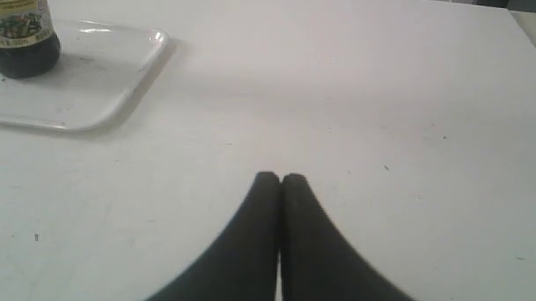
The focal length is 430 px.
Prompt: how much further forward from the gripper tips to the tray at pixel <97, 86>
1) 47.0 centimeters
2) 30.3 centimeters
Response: 2

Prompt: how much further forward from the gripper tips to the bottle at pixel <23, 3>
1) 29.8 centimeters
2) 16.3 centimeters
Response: 1

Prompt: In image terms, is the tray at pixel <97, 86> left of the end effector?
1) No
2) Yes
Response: 2

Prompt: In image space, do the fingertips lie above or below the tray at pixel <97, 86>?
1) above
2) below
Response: 2

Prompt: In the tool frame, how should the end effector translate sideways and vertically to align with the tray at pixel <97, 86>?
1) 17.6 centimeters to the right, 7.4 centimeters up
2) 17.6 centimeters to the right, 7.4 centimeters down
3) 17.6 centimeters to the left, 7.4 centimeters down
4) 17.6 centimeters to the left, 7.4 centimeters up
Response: 3

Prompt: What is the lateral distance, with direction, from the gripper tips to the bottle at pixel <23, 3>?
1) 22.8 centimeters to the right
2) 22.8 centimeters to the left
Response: 2

